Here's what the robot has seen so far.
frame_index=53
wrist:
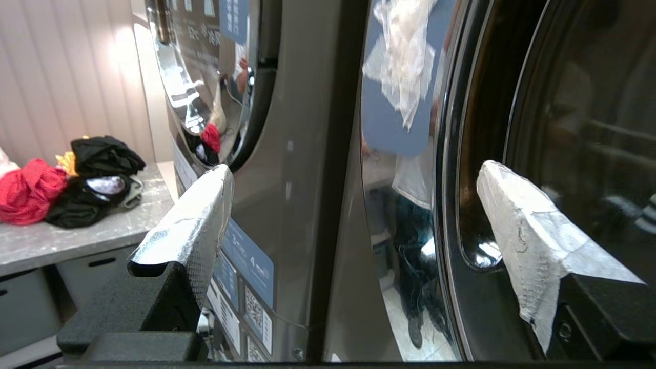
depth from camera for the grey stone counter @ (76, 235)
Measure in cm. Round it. 103 cm
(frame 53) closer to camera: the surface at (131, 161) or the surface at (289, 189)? the surface at (289, 189)
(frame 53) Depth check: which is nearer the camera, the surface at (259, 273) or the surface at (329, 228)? the surface at (329, 228)
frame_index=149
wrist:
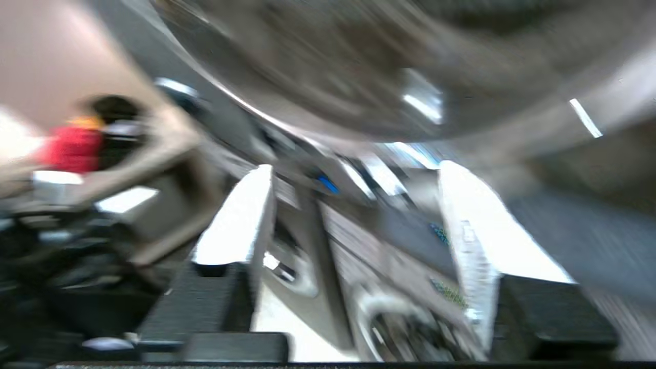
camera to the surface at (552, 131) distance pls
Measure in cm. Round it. 31 cm
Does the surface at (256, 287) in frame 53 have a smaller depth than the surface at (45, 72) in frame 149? yes
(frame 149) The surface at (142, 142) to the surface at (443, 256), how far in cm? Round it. 131 cm
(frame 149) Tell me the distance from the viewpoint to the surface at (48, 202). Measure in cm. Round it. 49 cm
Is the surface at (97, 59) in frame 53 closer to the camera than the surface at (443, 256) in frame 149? no
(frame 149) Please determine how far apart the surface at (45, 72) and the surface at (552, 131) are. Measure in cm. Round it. 184 cm
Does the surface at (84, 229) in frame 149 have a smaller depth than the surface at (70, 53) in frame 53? yes
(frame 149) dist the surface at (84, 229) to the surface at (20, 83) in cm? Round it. 132 cm
